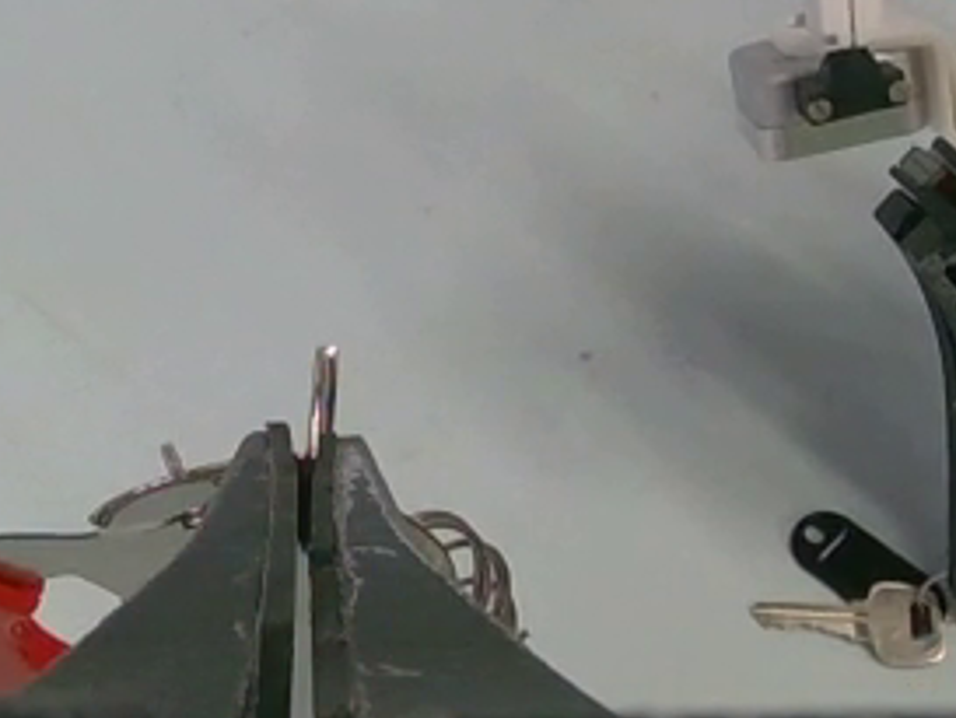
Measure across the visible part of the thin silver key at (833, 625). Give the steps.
Actual span ≈ 5.2 cm
Edges: (761, 625), (943, 625)
Apparent span = 943 - 761 = 182 px
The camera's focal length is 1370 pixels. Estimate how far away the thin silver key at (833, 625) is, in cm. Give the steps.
Depth = focal length × actual span / apparent span = 1370 × 5.2 / 182 = 39.1 cm
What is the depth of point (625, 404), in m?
0.461
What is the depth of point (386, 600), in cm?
9.8
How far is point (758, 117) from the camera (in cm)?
34.7
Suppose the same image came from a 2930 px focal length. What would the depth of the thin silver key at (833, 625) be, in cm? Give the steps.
Depth = focal length × actual span / apparent span = 2930 × 5.2 / 182 = 83.7 cm
